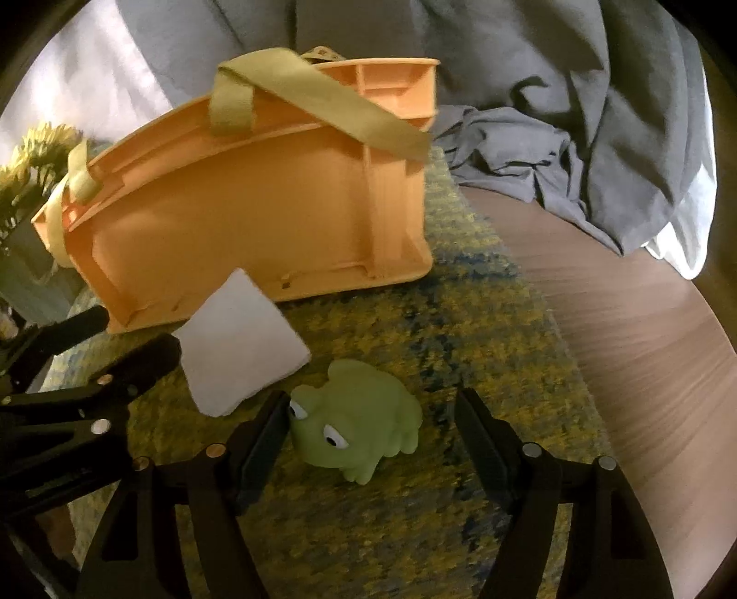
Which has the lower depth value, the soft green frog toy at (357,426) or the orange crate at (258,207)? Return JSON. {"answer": "soft green frog toy"}
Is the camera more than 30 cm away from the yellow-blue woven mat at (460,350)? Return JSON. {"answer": false}
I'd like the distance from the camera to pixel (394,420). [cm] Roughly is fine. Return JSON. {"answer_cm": 11}
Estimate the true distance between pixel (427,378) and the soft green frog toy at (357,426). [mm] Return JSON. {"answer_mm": 58}
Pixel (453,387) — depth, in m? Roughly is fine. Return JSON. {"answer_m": 0.14}
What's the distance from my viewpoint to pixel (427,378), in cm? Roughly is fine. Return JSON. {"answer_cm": 15}
